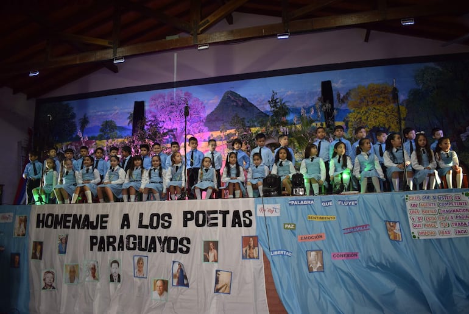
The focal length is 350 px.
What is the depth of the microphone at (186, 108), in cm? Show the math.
Opposite edges: (186, 101), (186, 117)
Actual size across the view ≈ 28.1 cm
Size in the image = 117 - 101 = 16 px
Depth = focal length · actual size / size in the image = 350 · 28.1 / 16 = 614.7 cm
